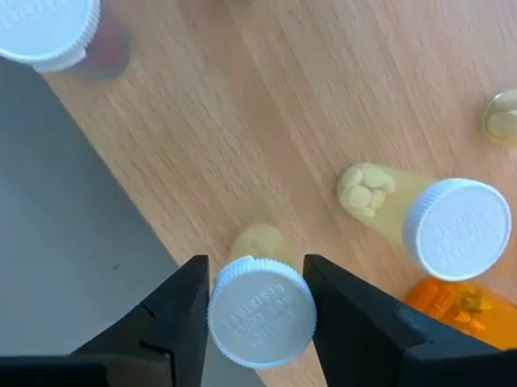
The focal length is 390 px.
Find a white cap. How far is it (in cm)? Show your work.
Pixel: (261, 308)
Edges: (253, 367), (271, 259)
Apparent span = √((271 − 253)² + (367 − 259)²) = 109 px
Physical span ≈ 2.8 cm
Depth = focal length × physical span / apparent span = 390 × 2.8 / 109 = 10.0 cm
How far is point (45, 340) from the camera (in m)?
0.206
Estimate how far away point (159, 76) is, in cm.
13.9
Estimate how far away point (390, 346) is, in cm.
6.1
